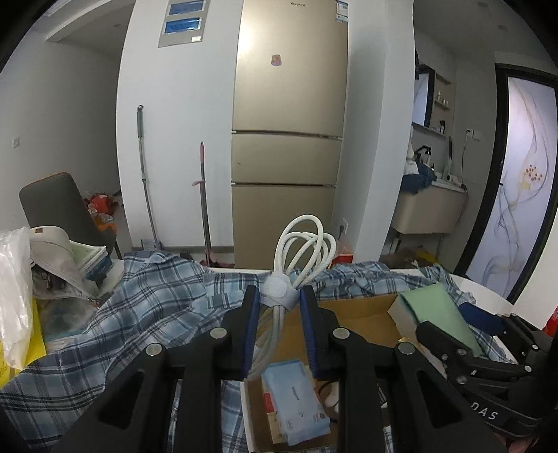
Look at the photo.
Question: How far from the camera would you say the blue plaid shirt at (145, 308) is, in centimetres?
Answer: 24.6 cm.

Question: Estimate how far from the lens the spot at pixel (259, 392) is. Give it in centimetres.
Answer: 18.1 cm.

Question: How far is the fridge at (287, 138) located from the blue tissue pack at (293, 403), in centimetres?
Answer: 96.9 cm.

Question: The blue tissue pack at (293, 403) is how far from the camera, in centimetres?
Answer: 13.9 cm.

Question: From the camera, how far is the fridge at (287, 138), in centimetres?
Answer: 93.6 cm.

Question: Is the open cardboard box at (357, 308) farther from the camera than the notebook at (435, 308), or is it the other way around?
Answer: The open cardboard box.

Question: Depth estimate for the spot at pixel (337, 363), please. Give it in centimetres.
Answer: 6.2 cm.

